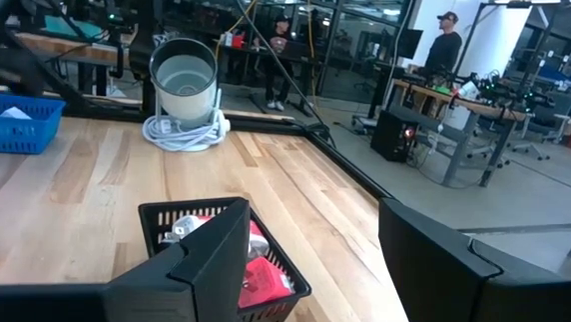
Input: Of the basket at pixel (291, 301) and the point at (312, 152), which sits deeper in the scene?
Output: the point at (312, 152)
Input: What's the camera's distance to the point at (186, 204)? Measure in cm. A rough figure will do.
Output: 35 centimeters
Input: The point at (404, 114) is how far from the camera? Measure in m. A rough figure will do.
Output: 3.37 meters
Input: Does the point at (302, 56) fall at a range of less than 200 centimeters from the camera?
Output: no
